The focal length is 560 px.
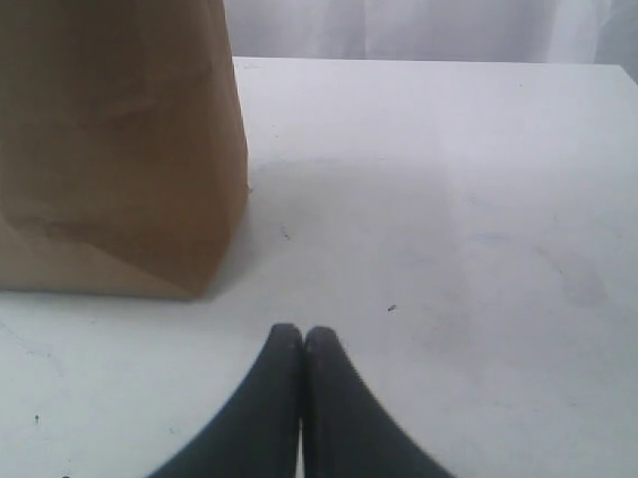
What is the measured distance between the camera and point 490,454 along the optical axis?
0.279m

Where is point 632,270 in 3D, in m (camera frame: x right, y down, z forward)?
(0.207, 0.021, 0.378)

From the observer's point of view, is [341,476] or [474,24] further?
[474,24]

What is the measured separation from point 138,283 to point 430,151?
0.289m

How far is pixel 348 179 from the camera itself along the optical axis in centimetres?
47.8

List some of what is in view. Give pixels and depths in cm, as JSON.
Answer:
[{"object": "bag", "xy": [92, 130], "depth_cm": 27.6}]

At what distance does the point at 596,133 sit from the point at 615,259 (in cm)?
18.8

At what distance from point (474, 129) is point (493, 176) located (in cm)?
8.7

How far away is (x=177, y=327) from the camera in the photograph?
34.8cm

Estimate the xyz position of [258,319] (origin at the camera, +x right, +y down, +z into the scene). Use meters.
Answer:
(-0.038, 0.050, 0.351)

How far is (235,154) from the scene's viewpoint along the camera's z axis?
36.2cm

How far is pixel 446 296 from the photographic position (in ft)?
1.191

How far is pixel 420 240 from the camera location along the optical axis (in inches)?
16.11

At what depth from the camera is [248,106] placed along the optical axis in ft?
1.960

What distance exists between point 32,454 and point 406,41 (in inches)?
25.93

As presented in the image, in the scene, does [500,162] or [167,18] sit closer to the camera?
[167,18]

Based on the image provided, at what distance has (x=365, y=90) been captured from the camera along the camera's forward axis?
2.040 ft

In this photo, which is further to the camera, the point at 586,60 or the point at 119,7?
the point at 586,60
